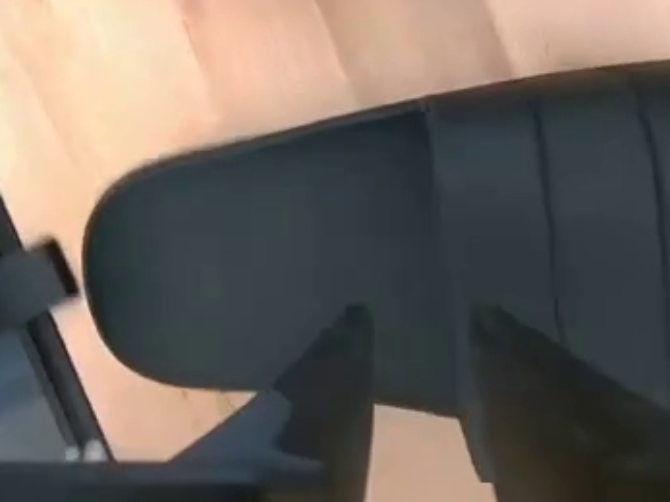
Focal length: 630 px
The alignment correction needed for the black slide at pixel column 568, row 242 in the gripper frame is 3.5 cm to the right and 0.0 cm up.
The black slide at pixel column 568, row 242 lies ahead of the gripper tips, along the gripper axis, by 3.6 cm.
